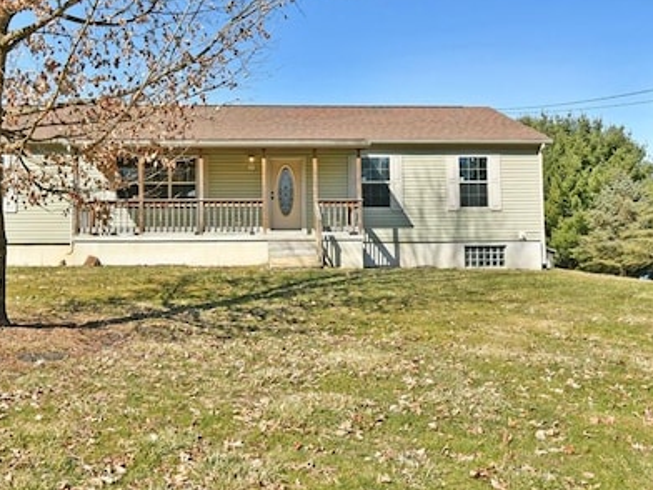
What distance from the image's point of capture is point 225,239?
16313 millimetres

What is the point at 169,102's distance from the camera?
723cm

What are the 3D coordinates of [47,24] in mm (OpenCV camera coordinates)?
(-3067, -2425, 6847)

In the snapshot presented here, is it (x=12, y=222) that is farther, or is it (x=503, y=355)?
(x=12, y=222)

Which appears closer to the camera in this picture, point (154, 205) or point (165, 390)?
point (165, 390)

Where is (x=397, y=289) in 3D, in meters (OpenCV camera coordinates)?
(1.34, 0.84, 12.73)

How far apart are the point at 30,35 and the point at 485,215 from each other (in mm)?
14335

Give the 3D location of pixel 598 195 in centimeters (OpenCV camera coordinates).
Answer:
(1116, -206, 2758)

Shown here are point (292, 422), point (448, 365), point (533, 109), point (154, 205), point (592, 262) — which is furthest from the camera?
point (533, 109)

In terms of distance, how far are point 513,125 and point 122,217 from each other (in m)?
11.6

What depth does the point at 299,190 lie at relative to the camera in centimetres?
1826

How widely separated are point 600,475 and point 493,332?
467cm

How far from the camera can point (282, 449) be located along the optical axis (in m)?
4.58

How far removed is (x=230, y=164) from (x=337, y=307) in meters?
8.54

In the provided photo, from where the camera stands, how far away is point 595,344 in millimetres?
8635

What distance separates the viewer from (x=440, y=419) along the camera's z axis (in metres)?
5.38

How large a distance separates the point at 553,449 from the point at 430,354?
283 cm

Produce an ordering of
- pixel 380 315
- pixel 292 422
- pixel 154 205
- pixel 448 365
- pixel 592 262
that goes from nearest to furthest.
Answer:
1. pixel 292 422
2. pixel 448 365
3. pixel 380 315
4. pixel 154 205
5. pixel 592 262

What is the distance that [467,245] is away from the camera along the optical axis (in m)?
18.8

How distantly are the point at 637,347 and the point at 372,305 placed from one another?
153 inches

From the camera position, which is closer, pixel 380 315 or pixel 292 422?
pixel 292 422

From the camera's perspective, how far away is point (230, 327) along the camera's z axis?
28.6 feet

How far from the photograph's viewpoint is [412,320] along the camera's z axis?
9.72 meters
